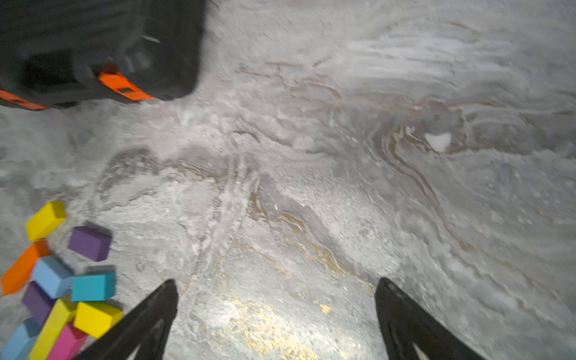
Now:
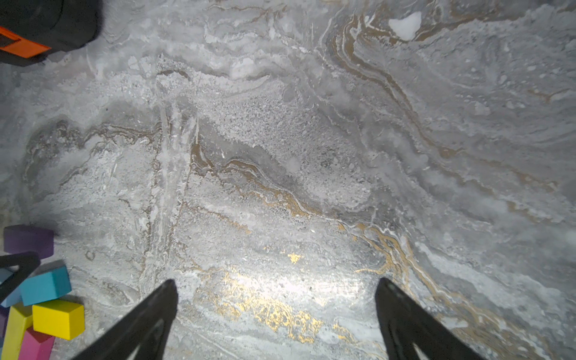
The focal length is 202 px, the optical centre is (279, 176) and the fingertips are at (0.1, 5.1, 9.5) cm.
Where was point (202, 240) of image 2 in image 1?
[244, 275]
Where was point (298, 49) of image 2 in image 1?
[350, 139]
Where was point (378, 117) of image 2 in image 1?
[411, 205]
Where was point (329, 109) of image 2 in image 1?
[371, 189]
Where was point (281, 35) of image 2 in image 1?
[338, 126]
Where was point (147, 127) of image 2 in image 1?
[215, 170]
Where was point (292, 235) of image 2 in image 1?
[326, 288]
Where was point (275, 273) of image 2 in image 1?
[306, 319]
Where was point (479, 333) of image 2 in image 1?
out of view
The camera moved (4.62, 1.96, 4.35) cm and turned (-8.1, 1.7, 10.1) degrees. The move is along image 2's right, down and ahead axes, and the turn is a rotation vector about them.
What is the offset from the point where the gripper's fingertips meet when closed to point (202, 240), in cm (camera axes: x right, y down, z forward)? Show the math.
In image 1: (244, 275)
Lens distortion: small
With the camera's turn undone = (244, 275) rotated by (8.1, -1.7, -10.1) degrees = (255, 247)
Shift in x = 255 - 202 = 53 px
Pixels from centre = 255 - 279 = -24 px
Depth = (focal length · move right - pixels from centre · move ahead) / shift = (202 · 4.62 - (-24) · 4.35) / 53 = (933.24 - (-104.4)) / 53 = 1037.64 / 53 = 19.6 cm
Right of the camera ≈ -7.5 cm
Down from the camera ≈ 5.9 cm
From the fingertips = (right, down, depth) - fingertips = (-7.5, 5.9, 19.6) - (0.1, 5.1, 9.5) = (-7.6, 0.8, 10.1) cm
Is that point where the fingertips would close? no
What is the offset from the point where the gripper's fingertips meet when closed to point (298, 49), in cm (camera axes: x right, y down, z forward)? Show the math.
In image 1: (350, 139)
Lens distortion: small, but non-square pixels can throw off triangulation
Depth ≈ 17.6 cm
Right of the camera ≈ 1.7 cm
Down from the camera ≈ -10.3 cm
From the fingertips = (right, down, depth) - fingertips = (1.7, -10.3, 17.6) - (0.1, 5.1, 9.5) = (1.6, -15.4, 8.1) cm
Is that point where the fingertips would close? no
